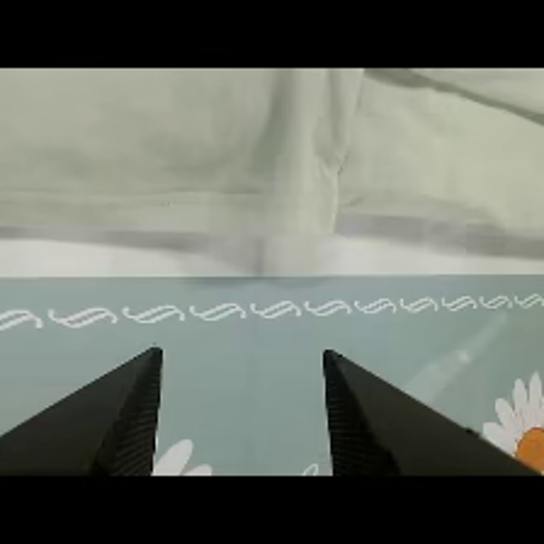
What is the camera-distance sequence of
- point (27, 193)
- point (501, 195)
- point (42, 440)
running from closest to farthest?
1. point (42, 440)
2. point (27, 193)
3. point (501, 195)

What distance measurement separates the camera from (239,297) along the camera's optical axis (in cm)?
31.2

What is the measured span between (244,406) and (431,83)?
227mm

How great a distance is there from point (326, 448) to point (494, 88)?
0.258 metres

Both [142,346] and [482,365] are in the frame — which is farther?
[482,365]

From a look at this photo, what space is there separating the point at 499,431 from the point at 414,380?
0.299ft

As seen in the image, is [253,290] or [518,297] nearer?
[253,290]

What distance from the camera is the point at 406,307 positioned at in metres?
0.366

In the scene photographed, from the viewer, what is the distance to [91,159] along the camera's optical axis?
0.891ft

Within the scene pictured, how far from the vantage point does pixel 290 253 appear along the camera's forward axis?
32.5 cm

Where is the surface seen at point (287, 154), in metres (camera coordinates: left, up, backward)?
(-0.019, 0.070, -0.319)

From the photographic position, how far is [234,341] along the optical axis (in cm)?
31.2

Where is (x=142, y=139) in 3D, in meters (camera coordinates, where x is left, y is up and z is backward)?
(0.054, 0.069, -0.282)

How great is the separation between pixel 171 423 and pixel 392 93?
0.229 m

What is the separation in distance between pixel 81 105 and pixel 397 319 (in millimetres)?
220

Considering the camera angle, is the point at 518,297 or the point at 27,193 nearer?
the point at 27,193

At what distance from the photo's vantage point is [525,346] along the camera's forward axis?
417 mm

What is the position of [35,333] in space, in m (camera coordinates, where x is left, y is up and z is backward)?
(0.099, -0.024, -0.265)

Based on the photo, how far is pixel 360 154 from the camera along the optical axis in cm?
34.1

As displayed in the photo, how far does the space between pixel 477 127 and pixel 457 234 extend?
0.071 m

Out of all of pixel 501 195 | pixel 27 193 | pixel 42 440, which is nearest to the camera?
pixel 42 440

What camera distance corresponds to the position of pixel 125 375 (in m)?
0.103

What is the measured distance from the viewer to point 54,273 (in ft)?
0.878
